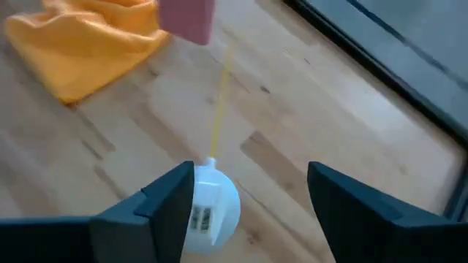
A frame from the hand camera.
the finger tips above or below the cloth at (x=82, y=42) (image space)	Below
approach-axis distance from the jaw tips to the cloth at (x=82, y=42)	29.6 centimeters
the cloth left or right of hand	Left
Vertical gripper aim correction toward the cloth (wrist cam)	Up
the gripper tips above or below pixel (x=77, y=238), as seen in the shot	Above
